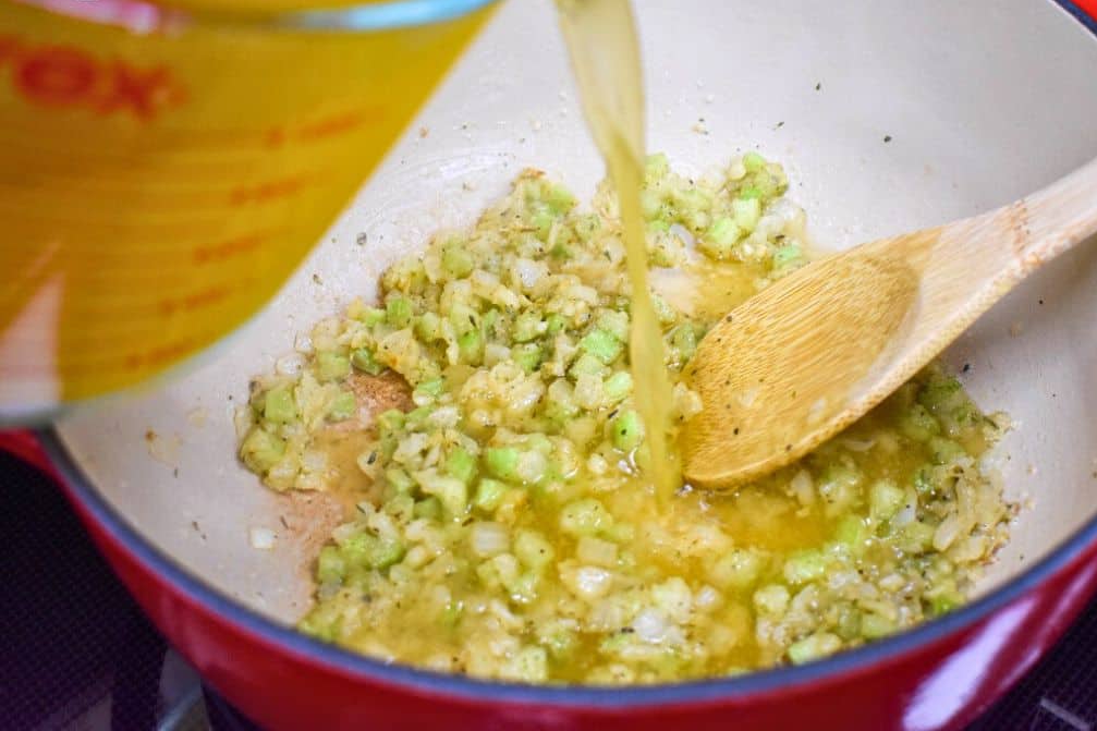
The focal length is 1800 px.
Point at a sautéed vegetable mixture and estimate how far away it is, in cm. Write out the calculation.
Pixel: (564, 467)
Edges: (251, 410), (1009, 514)
Span in the image = sqrt((1009 - 251)**2 + (514 - 410)**2) = 765 px
True span ~ 18.5 cm
Distance from the camera = focal length * true span / span in the image = 1800 * 18.5 / 765 = 43.5 cm
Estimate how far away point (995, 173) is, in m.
0.461
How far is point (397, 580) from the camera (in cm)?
41.1
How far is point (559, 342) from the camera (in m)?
0.459
